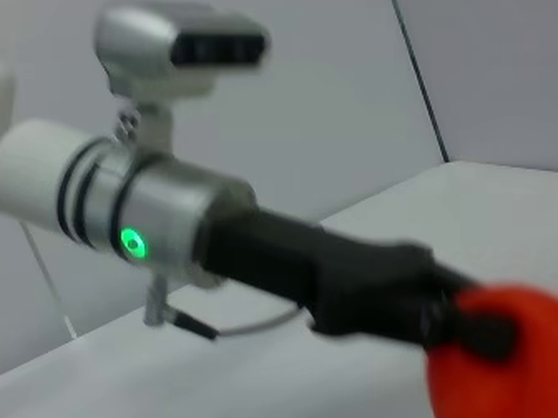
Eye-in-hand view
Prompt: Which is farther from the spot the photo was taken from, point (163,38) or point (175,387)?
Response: point (175,387)

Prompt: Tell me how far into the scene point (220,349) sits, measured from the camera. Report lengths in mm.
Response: 744 mm

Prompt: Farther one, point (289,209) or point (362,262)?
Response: point (289,209)

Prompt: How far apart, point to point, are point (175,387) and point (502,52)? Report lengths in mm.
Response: 399 mm

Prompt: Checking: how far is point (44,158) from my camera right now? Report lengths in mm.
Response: 506 mm

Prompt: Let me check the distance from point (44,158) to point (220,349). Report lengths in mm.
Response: 282 mm

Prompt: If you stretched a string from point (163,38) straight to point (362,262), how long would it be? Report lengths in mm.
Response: 139 mm

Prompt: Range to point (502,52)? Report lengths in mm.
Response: 858 mm

